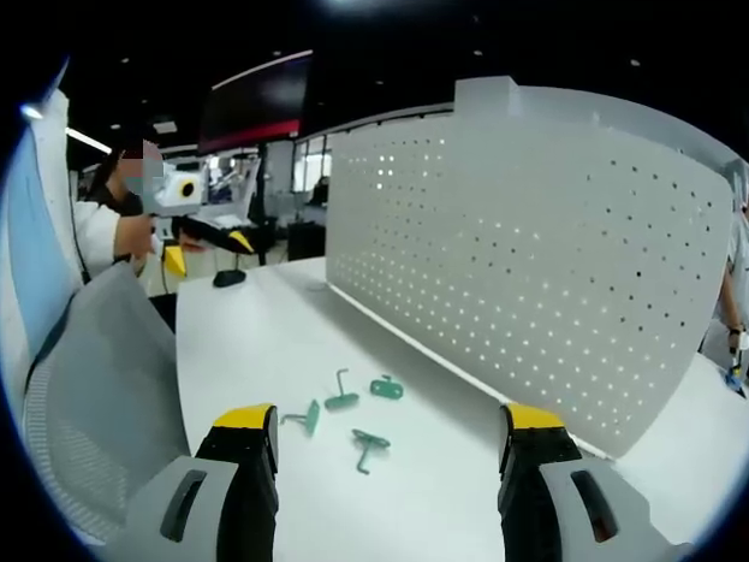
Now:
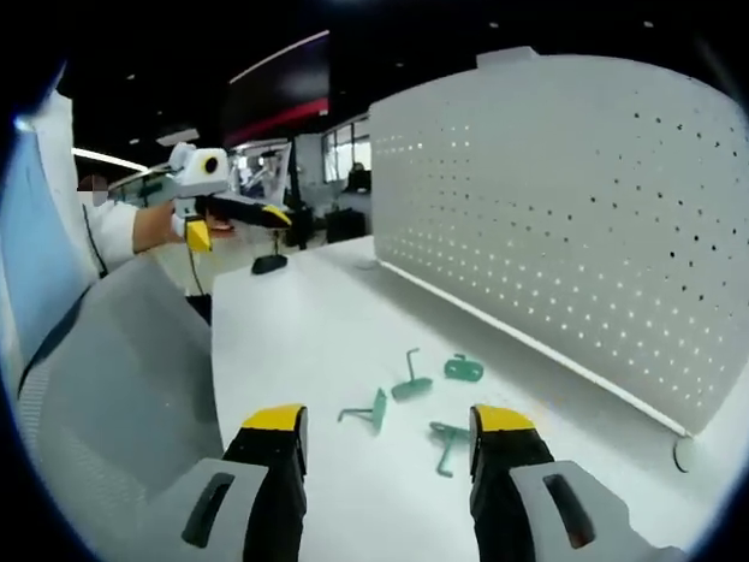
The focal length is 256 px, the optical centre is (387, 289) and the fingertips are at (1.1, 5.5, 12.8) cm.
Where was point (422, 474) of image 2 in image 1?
[345, 470]
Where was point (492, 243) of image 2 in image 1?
[434, 273]
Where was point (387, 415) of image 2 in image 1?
[319, 422]
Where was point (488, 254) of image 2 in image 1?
[433, 281]
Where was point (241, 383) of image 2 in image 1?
[203, 389]
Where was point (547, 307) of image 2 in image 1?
[487, 332]
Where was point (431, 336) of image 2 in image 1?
[363, 357]
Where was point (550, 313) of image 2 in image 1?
[489, 338]
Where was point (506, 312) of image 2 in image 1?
[446, 335]
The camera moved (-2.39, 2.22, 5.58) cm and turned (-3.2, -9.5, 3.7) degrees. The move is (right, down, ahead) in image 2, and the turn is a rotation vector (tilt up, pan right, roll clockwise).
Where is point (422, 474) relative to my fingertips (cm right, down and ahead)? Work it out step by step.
In image 1: (345, 470)
Lens distortion: too large to triangulate
Estimated depth ≈ 16.6 cm
Right of the camera ≈ 2.8 cm
Down from the camera ≈ 15.0 cm
From the fingertips = (right, down, depth) − fingertips = (2.8, 15.0, 16.6) − (1.1, 5.5, 12.8) = (1.7, 9.5, 3.8) cm
Between the fingers? no
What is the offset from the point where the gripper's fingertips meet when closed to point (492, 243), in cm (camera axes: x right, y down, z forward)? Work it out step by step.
In image 1: (434, 273)
Lens distortion: too large to triangulate
Estimated depth ≈ 32.3 cm
Right of the camera ≈ 14.2 cm
Down from the camera ≈ -6.2 cm
From the fingertips = (right, down, depth) − fingertips = (14.2, -6.2, 32.3) − (1.1, 5.5, 12.8) = (13.1, -11.7, 19.5) cm
Between the fingers? no
